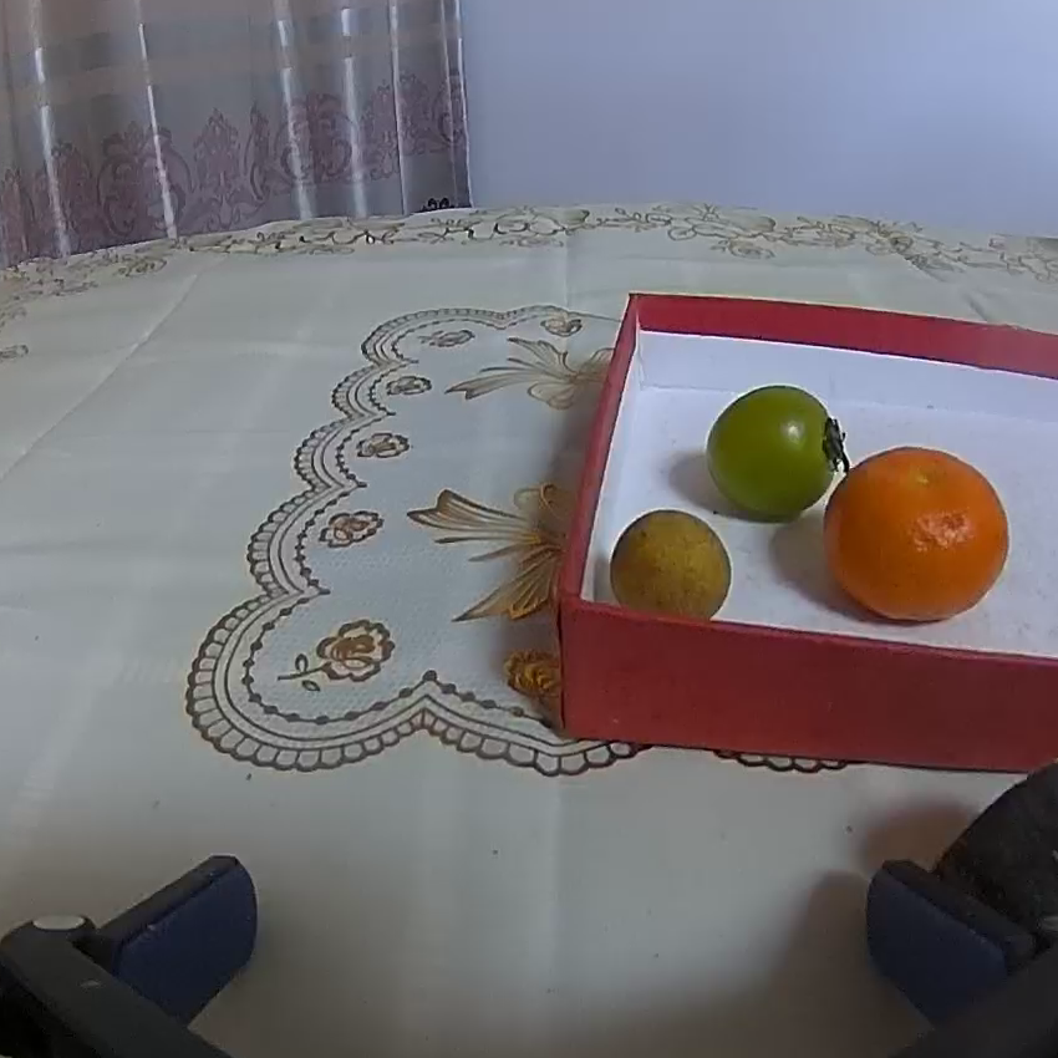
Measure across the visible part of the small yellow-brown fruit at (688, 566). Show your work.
Actual span ≈ 2.7 cm
Opposite edges: (612, 551), (731, 575)
Apparent span = √((731 - 612)² + (575 - 551)²) = 121 px
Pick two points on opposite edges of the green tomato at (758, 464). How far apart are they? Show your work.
Actual span ≈ 3.7 cm
Opposite edges: (721, 497), (825, 408)
Apparent span = √((825 - 721)² + (497 - 408)²) = 137 px
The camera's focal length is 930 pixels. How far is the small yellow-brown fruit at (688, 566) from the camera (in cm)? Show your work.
Distance = focal length × actual span / apparent span = 930 × 2.7 / 121 = 20.8 cm
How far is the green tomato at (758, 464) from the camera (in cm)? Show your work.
Distance = focal length × actual span / apparent span = 930 × 3.7 / 137 = 25.1 cm
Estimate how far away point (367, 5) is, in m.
0.99
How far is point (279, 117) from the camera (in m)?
0.94
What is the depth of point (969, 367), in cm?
30.1
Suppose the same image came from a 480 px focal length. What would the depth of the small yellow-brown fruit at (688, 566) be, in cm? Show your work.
Distance = focal length × actual span / apparent span = 480 × 2.7 / 121 = 10.7 cm
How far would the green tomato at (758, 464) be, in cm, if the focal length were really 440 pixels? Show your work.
Distance = focal length × actual span / apparent span = 440 × 3.7 / 137 = 11.9 cm
